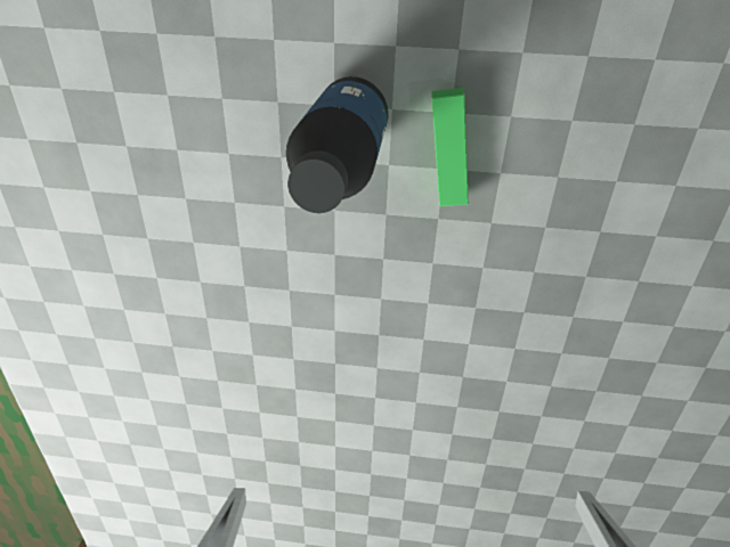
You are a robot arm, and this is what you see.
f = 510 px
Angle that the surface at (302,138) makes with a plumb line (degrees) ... 26
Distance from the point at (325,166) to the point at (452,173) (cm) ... 14.5
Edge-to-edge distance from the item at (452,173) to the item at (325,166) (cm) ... 3.3
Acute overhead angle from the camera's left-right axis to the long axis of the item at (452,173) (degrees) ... 82
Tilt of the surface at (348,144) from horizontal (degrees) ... 64
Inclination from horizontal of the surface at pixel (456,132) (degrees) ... 0
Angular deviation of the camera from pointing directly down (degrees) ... 33
